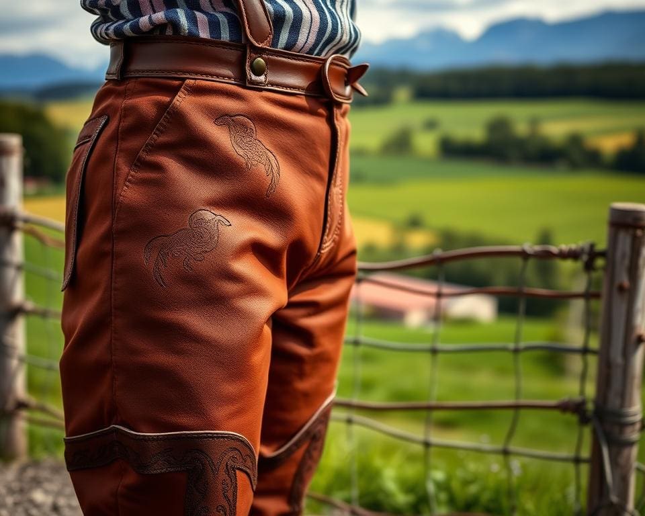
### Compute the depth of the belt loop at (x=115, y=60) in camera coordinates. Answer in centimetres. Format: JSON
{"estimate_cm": 126.1}

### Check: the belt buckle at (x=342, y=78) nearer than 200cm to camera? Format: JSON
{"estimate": true}

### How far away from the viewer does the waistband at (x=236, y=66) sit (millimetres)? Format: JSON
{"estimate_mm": 1218}

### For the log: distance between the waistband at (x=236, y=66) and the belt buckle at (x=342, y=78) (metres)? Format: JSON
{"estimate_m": 0.170}

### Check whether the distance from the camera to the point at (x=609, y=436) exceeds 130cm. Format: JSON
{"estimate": true}

